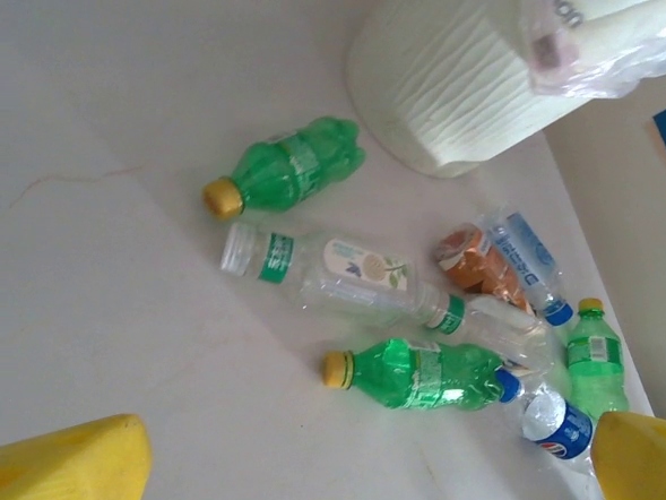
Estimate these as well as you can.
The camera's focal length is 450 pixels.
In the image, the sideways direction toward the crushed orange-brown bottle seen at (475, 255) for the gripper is right.
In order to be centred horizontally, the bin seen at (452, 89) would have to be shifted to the left.
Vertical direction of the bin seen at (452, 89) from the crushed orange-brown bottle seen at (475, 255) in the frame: up
